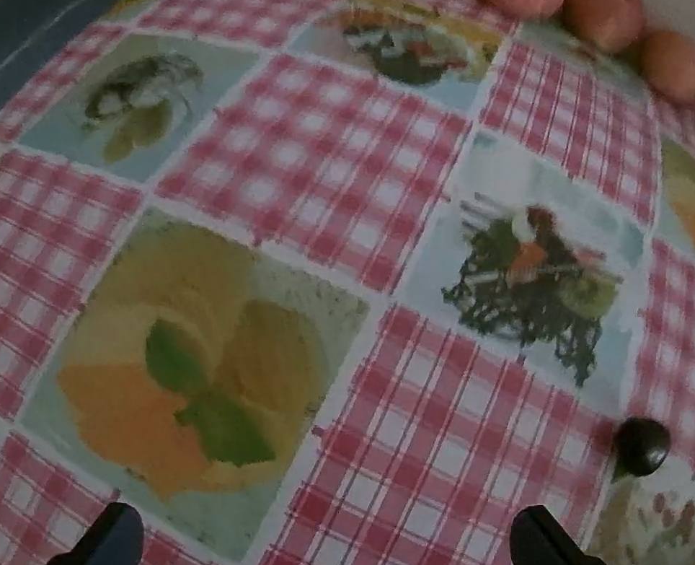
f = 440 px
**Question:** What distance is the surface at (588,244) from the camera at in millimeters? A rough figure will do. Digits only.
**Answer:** 209

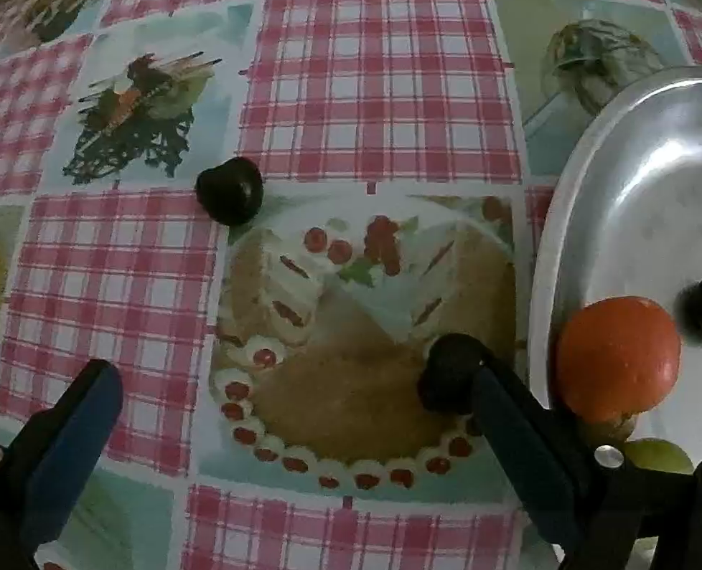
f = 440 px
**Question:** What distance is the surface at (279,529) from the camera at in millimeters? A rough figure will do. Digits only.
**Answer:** 144

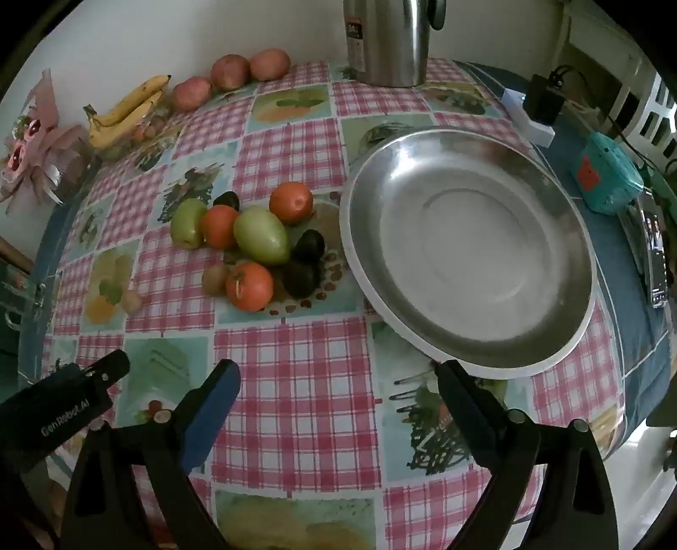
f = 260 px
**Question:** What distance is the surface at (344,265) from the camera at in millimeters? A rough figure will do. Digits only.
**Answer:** 203

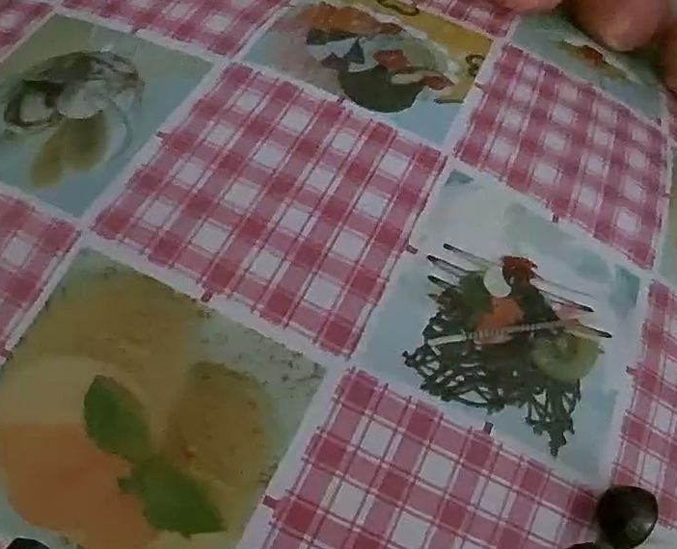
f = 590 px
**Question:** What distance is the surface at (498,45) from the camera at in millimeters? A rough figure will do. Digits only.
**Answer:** 349

